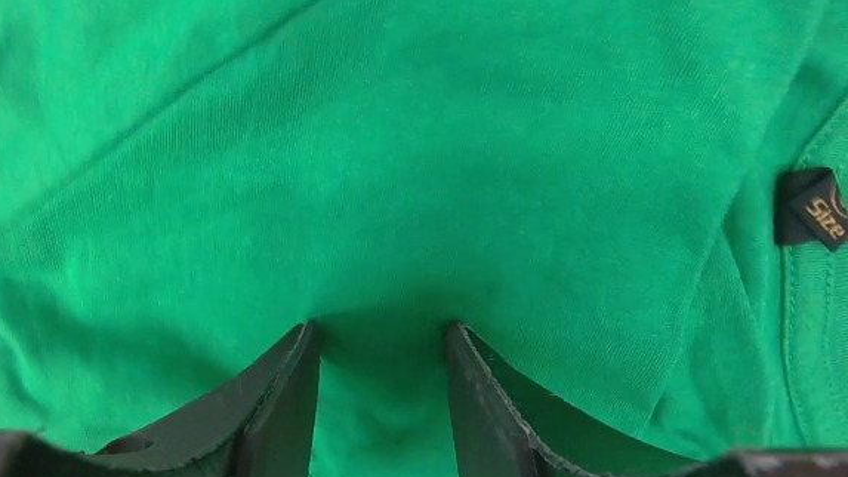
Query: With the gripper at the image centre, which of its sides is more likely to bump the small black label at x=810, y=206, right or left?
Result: right
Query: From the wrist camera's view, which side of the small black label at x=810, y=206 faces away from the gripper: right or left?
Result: right
